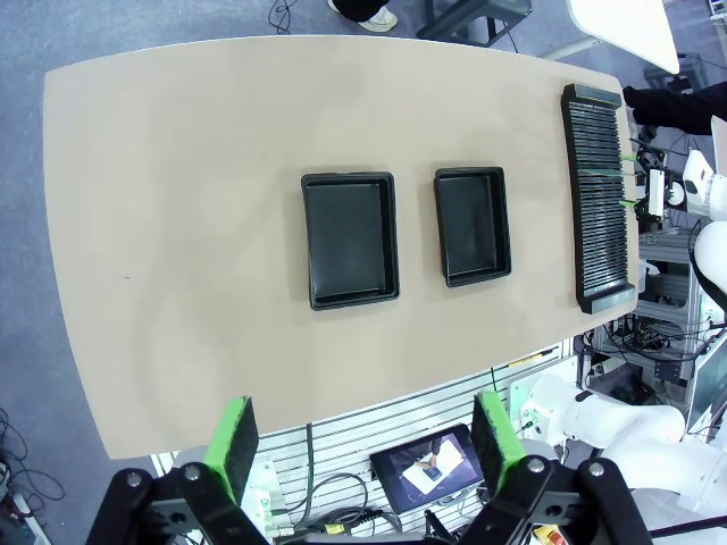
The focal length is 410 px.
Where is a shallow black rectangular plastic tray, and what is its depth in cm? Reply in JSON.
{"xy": [349, 207], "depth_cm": 60.0}
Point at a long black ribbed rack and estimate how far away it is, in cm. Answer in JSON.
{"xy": [588, 108], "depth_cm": 73.3}
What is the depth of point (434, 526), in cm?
80.9
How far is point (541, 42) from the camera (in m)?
1.805
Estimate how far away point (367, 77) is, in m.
0.584
